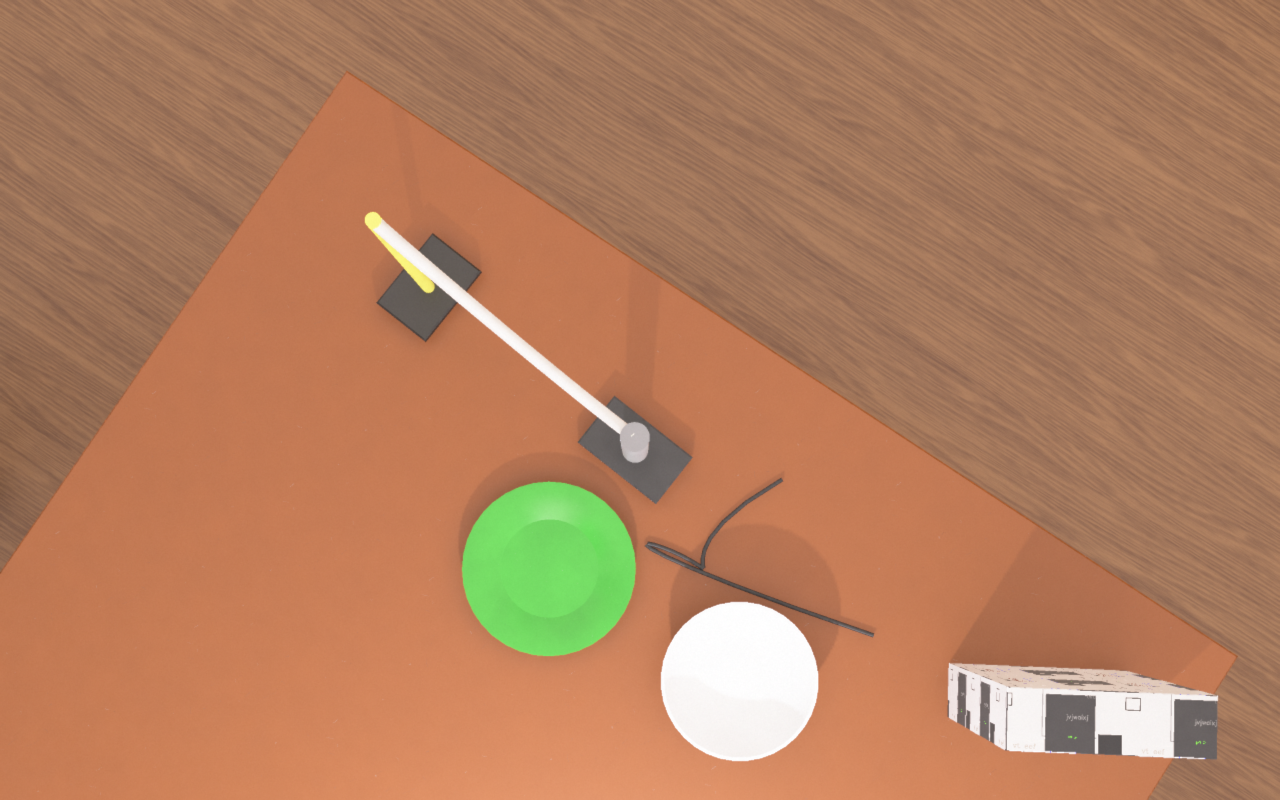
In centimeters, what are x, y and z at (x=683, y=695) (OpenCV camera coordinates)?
(4.6, 31.5, 180.6)

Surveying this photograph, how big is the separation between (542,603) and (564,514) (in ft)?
0.32

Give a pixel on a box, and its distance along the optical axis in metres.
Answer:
(1082, 711), 1.533 metres

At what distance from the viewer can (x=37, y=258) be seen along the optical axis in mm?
2778

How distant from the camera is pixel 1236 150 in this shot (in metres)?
2.79

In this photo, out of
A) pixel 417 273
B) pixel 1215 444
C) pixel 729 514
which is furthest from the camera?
pixel 1215 444

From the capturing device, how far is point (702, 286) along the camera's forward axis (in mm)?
2776

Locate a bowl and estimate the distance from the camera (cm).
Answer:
(739, 681), 181.9 cm

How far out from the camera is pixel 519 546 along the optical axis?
6.006 ft

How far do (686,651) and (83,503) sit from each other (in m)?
0.67

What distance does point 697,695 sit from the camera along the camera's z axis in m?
1.82

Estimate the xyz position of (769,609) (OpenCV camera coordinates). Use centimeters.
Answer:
(13.6, 22.0, 178.4)

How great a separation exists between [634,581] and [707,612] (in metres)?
0.09

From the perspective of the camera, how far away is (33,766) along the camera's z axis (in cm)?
181.5

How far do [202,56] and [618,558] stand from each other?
1.42 metres

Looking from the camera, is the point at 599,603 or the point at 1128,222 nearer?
the point at 599,603

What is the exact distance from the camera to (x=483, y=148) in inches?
110.00

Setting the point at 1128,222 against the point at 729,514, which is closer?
the point at 729,514

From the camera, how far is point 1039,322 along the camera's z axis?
9.093 feet
